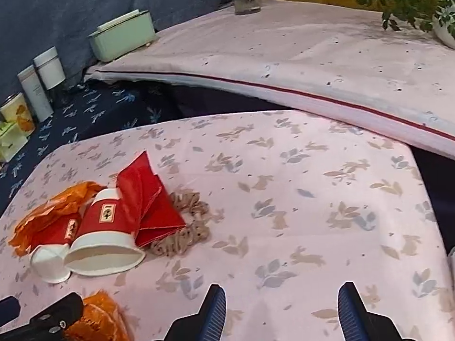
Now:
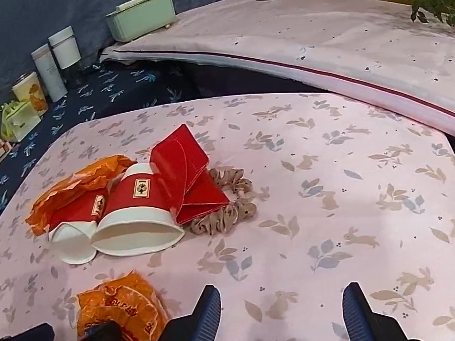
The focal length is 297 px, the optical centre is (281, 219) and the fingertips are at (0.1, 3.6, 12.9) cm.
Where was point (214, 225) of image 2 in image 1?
[170, 247]
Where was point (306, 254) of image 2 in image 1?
[253, 274]
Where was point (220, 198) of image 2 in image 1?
[176, 221]
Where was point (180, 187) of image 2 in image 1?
[138, 212]
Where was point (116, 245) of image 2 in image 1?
[87, 266]
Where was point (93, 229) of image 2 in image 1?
[66, 251]
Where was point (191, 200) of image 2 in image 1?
[148, 224]
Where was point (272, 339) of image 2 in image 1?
out of view
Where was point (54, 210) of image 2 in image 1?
[34, 233]
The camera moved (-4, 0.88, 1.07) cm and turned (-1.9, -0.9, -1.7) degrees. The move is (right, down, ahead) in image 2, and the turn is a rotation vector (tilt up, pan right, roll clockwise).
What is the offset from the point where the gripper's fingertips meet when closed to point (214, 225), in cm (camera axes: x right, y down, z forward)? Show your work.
Match in image 1: (170, 247)
Lens distortion: too large to triangulate
Depth by eye: about 24.8 cm
Right of the camera = (x - centre x) * depth / focal length = (214 - 281) * 24.8 / 297 = -5.6 cm
Down from the camera = (y - centre y) * depth / focal length = (225 - 219) * 24.8 / 297 = 0.5 cm
Offset = (right, down, depth) - fingertips = (-5.6, 0.5, 24.8) - (0.1, 3.6, 12.9) = (-5.7, -3.1, 11.9) cm
Between the fingers? no
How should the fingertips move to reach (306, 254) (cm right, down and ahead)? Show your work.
Match in image 1: (253, 274)
Lens distortion: small
With the camera's turn undone = (253, 274) rotated by (1.9, 0.9, 1.7) degrees = (256, 263)
Parallax in x = 256 - 306 = -50 px
Pixels from centre = 256 - 281 = -25 px
Depth = (focal length * move right - pixels from centre * move ahead) / parallax = (297 * (-4) - (-25) * 1.07) / (-50) = (-1188 - (-26.75)) / (-50) = -1161.25 / (-50) = 23.2 cm
Right of the camera = (x - centre x) * depth / focal length = (306 - 281) * 23.2 / 297 = 2.0 cm
Down from the camera = (y - centre y) * depth / focal length = (254 - 219) * 23.2 / 297 = 2.7 cm
Offset = (right, down, depth) - fingertips = (2.0, 2.7, 23.2) - (0.1, 3.6, 12.9) = (1.9, -0.9, 10.3) cm
Between the fingers? no
